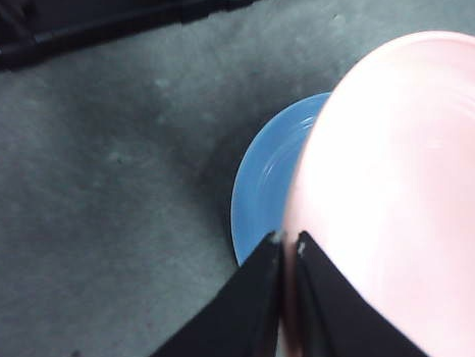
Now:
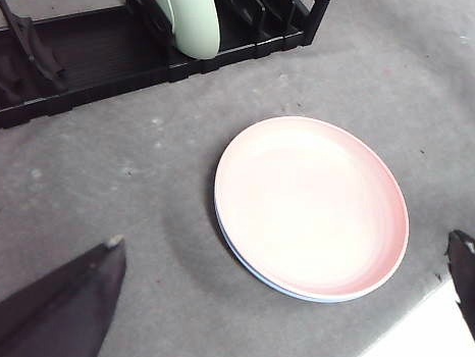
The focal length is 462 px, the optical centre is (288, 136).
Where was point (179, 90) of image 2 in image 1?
[195, 35]
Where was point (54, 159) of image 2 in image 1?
[15, 138]
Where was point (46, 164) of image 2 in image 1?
[4, 145]
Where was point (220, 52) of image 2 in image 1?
out of view
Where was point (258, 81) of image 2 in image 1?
[304, 24]
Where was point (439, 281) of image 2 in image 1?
out of view
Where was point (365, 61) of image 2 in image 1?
out of view
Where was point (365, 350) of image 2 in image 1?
out of view
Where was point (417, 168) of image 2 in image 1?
out of view
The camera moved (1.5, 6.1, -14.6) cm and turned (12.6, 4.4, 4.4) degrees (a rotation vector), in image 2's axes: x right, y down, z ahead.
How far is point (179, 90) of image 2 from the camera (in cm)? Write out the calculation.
Match in image 1: (195, 35)
Lens distortion: small
With the camera's turn undone = (195, 35) rotated by (-12.6, -4.4, -4.4) degrees = (156, 146)
Shift in y = 146 - 90 = 56 px
Pixels from centre = 146 - 136 = 10 px
Depth = (focal length · move down - pixels from centre · move ahead) / shift = (462 · 6.1 - 10 · (-14.6)) / 56 = (2818.2 - (-146)) / 56 = 2964.2 / 56 = 52.9 cm
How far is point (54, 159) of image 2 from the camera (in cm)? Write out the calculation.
Match in image 1: (15, 138)
Lens distortion: small
With the camera's turn undone = (15, 138) rotated by (-12.6, -4.4, -4.4) degrees = (-40, 269)
Shift in y = 269 - 159 = 110 px
Pixels from centre = 269 - 136 = 133 px
Depth = (focal length · move down - pixels from centre · move ahead) / shift = (462 · 6.1 - 133 · (-14.6)) / 110 = (2818.2 - (-1941.8)) / 110 = 4760 / 110 = 43.3 cm
